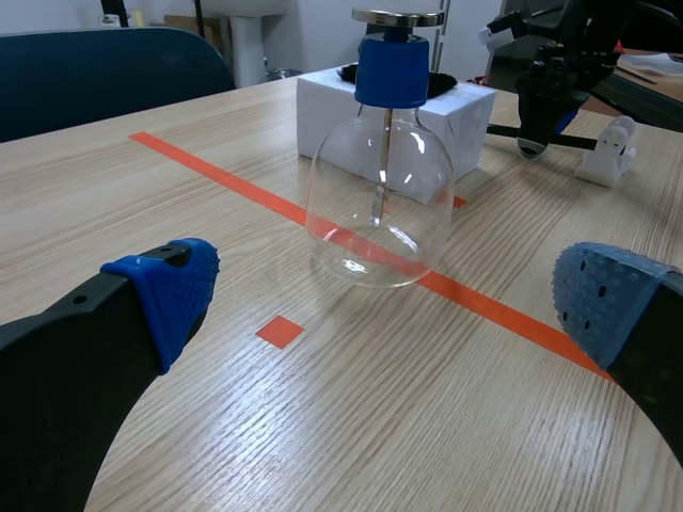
Operator: Which is at less depth: point (164, 240) or point (259, 79)?
Robot: point (164, 240)
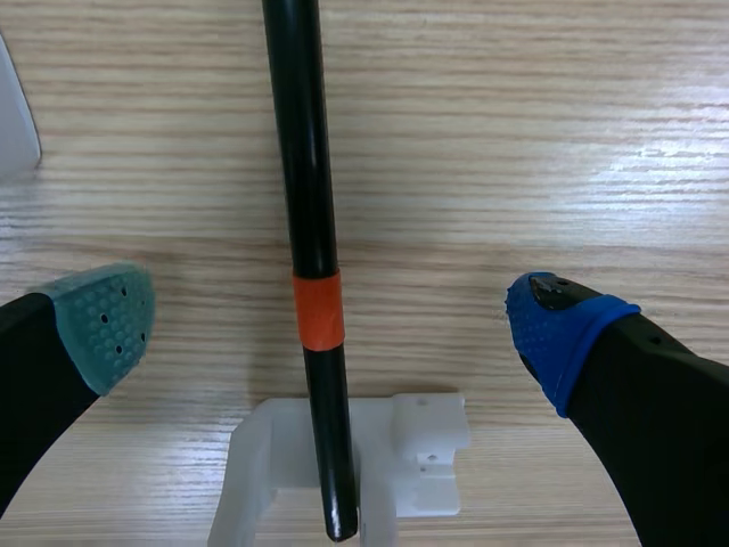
Operator: Which is at less depth: the white stand @ (424, 455) or point (690, 429)?
Robot: point (690, 429)
